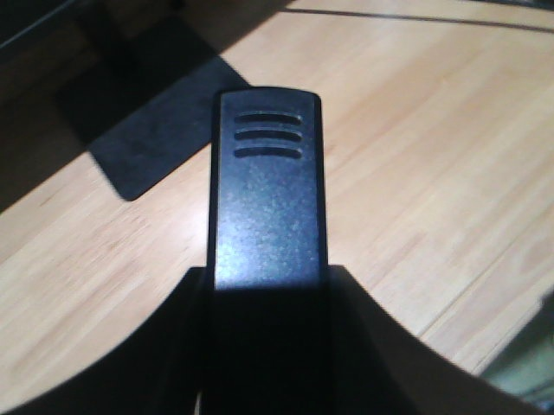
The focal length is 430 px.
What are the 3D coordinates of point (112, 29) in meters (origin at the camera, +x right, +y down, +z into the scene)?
(-0.163, -0.170, 0.459)

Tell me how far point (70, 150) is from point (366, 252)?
1.055 feet

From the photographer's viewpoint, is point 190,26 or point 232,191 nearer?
point 232,191

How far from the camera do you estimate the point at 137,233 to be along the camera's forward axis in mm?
399

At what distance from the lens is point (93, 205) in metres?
0.42

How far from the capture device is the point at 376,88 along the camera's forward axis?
0.42 m

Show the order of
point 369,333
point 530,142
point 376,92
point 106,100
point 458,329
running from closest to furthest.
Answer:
point 369,333 → point 458,329 → point 530,142 → point 376,92 → point 106,100

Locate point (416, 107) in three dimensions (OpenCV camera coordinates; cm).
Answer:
(14.1, -7.7, 40.2)

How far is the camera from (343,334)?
84mm

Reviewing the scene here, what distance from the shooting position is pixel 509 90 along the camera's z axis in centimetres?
39.2

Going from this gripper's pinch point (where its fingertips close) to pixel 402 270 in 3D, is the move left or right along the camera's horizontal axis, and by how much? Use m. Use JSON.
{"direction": "right", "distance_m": 0.108}

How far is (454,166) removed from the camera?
369 millimetres

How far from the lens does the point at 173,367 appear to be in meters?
0.07

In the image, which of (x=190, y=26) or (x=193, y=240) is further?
(x=190, y=26)

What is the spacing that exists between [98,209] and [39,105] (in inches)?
6.45

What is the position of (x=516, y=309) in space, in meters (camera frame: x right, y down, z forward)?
(0.182, 0.088, 0.314)

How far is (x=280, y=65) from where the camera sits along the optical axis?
1.491ft

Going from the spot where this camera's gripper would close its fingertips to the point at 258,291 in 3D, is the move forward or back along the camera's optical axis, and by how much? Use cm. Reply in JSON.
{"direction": "back", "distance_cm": 2.4}

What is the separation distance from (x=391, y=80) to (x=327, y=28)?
0.10 meters

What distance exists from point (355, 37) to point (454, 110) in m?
0.13

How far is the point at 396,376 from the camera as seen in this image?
2.62 inches

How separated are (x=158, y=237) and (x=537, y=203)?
32.0 centimetres

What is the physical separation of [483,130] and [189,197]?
0.27 m

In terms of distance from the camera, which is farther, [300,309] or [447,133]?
[447,133]

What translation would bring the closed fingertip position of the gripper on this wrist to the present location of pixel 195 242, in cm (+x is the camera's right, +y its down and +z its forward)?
(-6.3, 1.7, 26.0)

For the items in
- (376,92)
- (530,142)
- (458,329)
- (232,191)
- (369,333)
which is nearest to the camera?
(369,333)

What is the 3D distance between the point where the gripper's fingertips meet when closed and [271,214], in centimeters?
3.0
